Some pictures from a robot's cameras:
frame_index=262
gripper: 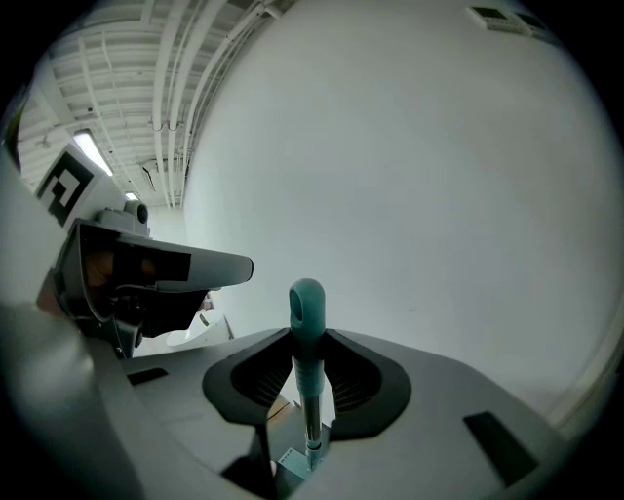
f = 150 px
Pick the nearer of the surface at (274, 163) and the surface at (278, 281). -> surface at (274, 163)
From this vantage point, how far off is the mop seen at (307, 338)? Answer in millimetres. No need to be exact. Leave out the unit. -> 96
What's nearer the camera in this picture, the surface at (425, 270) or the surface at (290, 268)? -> surface at (425, 270)
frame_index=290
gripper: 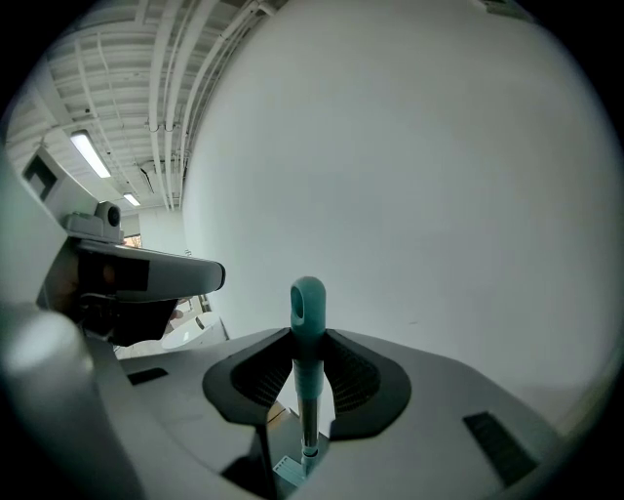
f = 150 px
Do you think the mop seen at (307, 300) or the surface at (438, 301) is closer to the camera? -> mop seen at (307, 300)
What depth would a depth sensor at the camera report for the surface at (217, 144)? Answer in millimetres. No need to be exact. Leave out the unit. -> 630
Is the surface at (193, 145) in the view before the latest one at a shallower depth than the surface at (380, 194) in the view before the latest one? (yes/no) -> No
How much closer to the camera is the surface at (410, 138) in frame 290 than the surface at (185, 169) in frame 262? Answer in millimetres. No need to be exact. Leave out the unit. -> 1612
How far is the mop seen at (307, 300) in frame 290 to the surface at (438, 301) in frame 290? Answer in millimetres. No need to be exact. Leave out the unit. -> 189
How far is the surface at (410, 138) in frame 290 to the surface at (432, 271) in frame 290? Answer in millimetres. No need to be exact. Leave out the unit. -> 177
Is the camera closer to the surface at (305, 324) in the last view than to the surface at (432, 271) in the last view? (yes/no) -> Yes
